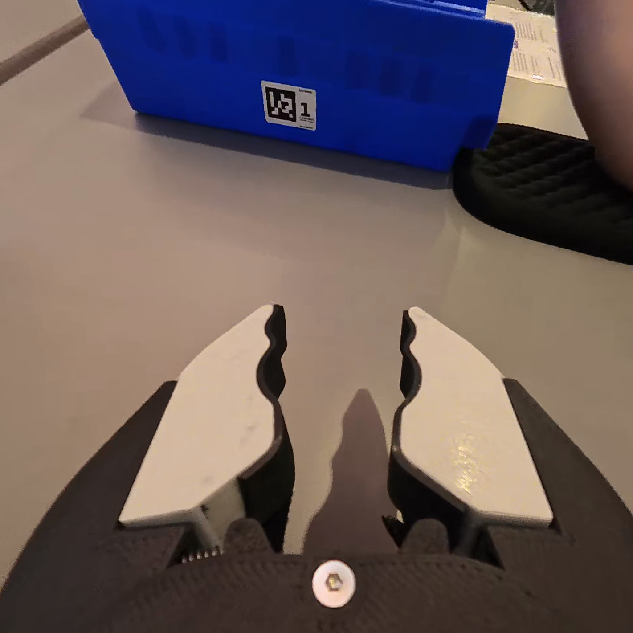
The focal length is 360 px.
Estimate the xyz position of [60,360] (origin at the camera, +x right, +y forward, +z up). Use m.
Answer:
(-0.129, 0.193, -0.023)

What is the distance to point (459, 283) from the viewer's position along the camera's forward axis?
23.2cm

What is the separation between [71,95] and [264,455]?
385mm

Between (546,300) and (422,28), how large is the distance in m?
0.182

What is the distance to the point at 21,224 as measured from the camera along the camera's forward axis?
9.60 inches

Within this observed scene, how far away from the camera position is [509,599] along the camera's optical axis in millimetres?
44

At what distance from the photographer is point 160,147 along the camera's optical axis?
29.6 cm

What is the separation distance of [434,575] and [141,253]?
23.7 centimetres

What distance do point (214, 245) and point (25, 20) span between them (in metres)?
0.369

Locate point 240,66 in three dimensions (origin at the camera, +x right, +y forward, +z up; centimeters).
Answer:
(-5.1, 26.3, 17.2)

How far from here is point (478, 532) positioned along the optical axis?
2.28 inches

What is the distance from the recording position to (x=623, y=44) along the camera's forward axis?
0.219 metres

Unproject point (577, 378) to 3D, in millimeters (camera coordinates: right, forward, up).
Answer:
(153, 195, -36)

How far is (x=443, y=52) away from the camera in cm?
22.2

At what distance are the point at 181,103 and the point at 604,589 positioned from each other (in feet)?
1.169

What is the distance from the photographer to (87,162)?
281 mm

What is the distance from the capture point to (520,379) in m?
0.194

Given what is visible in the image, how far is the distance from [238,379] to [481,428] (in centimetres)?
5.9
